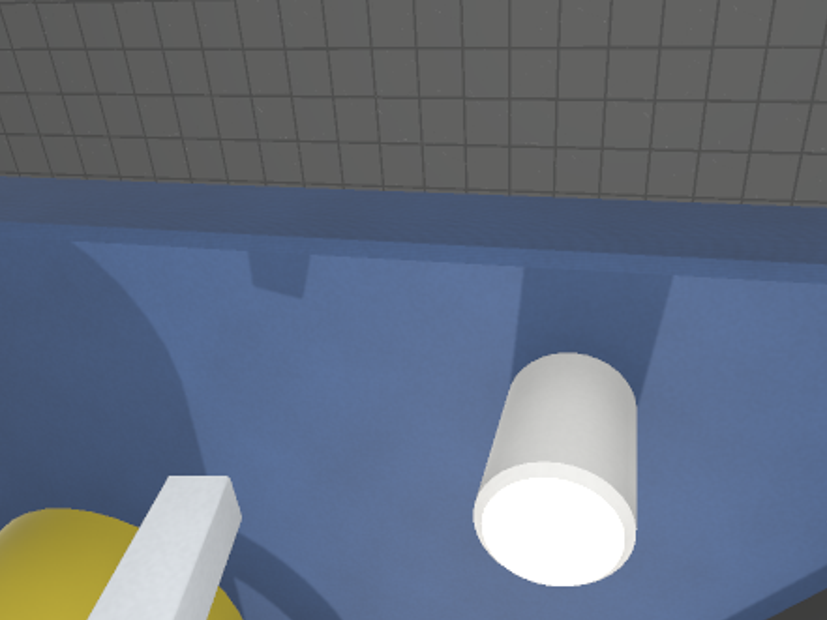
> Would a 0.02 metres advance of the TCP along its approach vector fall short of pixel [642, 611]? (yes/no)
No
> Would a 0.04 metres advance of the TCP along its approach vector fall short of pixel [467, 517]? (yes/no)
No
> distance gripper fingertips→the cylinder at [561, 474]?
Close to 0.017 metres.
> Relative to my fingertips, how far to the side is pixel [467, 517]?
0.010 metres left, approximately.
